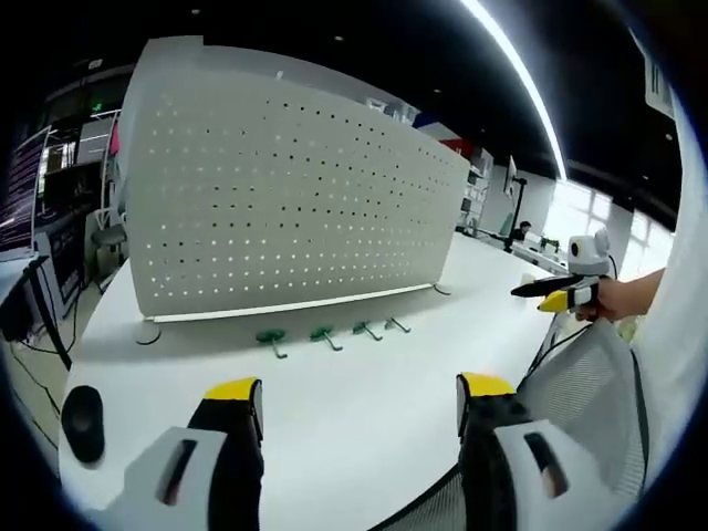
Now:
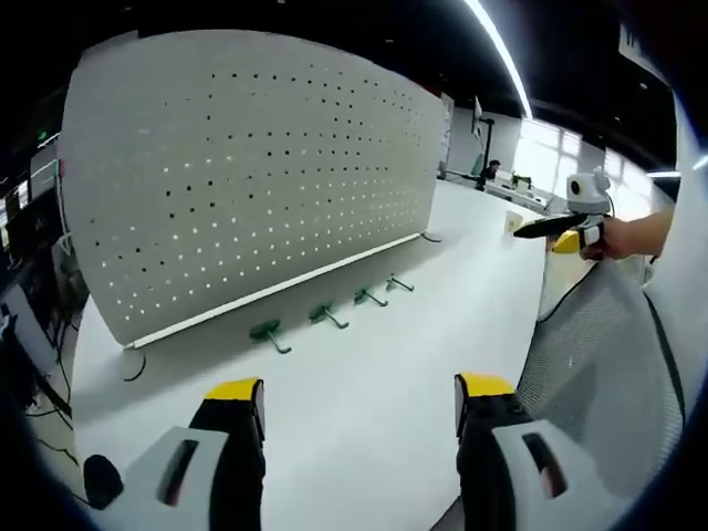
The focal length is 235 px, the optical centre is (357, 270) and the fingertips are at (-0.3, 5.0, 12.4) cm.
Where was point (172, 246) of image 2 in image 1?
[209, 248]
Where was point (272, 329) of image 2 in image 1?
[276, 338]
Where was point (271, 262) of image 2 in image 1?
[288, 284]
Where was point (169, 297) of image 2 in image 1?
[197, 289]
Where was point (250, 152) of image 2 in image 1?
[287, 187]
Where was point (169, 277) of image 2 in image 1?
[201, 273]
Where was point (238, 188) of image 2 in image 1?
[272, 215]
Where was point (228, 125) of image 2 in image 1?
[272, 161]
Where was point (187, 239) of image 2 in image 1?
[222, 247]
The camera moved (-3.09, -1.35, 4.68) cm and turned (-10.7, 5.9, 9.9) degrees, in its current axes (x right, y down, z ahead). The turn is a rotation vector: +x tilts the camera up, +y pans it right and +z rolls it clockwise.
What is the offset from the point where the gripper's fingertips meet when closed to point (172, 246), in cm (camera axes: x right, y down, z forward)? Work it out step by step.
Same point in image 1: (209, 248)
Lens distortion: too large to triangulate
Estimated depth ≈ 20.7 cm
Right of the camera ≈ -21.4 cm
Down from the camera ≈ -2.8 cm
From the fingertips = (right, down, depth) - fingertips = (-21.4, -2.8, 20.7) - (-0.3, 5.0, 12.4) = (-21.1, -7.8, 8.3) cm
Would the fingertips close on that exact spot? no
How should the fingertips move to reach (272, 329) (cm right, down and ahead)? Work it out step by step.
Same point in image 1: (276, 338)
Lens distortion: too large to triangulate
Estimated depth ≈ 27.7 cm
Right of the camera ≈ -10.8 cm
Down from the camera ≈ 7.5 cm
From the fingertips = (right, down, depth) - fingertips = (-10.8, 7.5, 27.7) - (-0.3, 5.0, 12.4) = (-10.5, 2.5, 15.3) cm
Would the fingertips close on that exact spot? no
